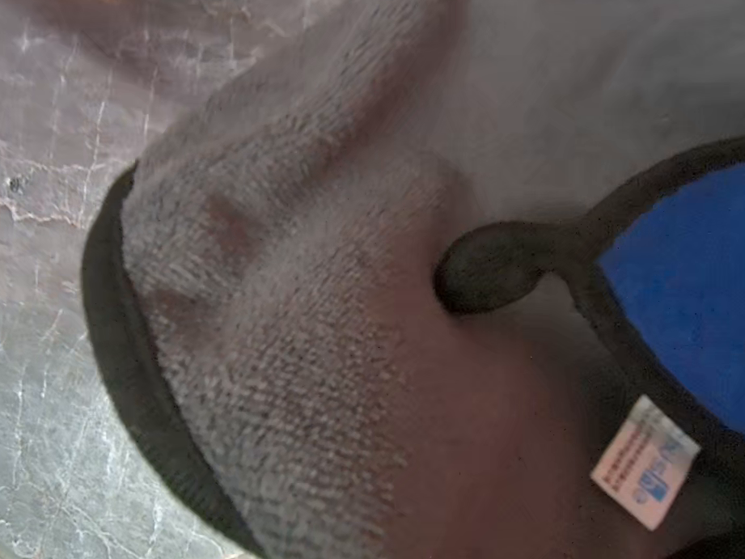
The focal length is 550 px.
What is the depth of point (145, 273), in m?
0.12
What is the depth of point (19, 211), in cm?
20.8
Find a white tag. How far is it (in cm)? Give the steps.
Position in the image: (645, 463)
Edges: (622, 504), (673, 422)
Size in pixels = sqrt((673 - 622)^2 + (504 - 422)^2) = 97 px
Real size: about 2.9 cm
Distance from the camera = focal length * real size / size in pixels = 550 * 2.9 / 97 = 16.4 cm
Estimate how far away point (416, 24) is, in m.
0.17
